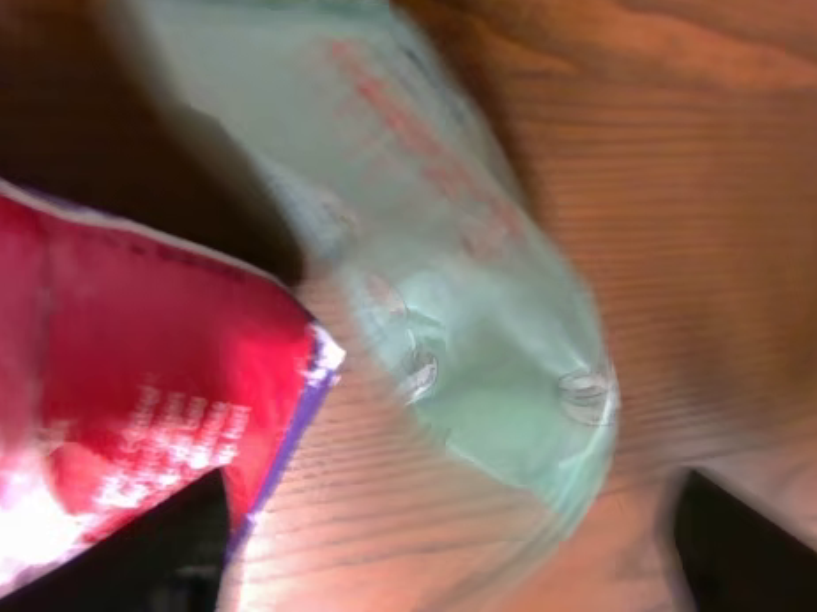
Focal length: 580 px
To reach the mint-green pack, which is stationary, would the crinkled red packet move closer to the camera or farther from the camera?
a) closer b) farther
b
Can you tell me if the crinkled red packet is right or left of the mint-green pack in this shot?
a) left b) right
a
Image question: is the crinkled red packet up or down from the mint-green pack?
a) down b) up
a
